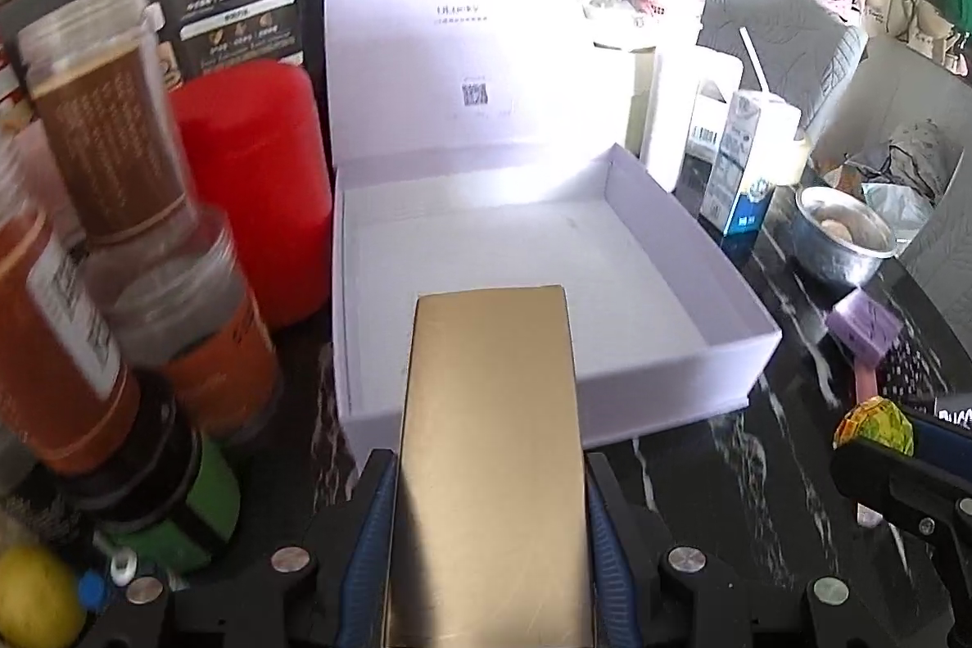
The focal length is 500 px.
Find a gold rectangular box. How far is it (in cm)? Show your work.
Position in the image: (490, 459)
Endpoints: (399, 474), (584, 472)
Size in the image = √((584 - 399)² + (474 - 472)²) = 185 px
Real size ≈ 4.3 cm
Distance = focal length · real size / size in the image = 500 · 4.3 / 185 = 11.6 cm
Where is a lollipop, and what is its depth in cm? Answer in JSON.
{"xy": [874, 427], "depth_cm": 11.4}
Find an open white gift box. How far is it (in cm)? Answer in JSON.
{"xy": [682, 271], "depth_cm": 31.7}
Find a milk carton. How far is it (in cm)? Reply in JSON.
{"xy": [752, 165], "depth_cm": 34.1}
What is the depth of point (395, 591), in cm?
9.8
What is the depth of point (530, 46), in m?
0.366
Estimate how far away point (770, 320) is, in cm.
23.7
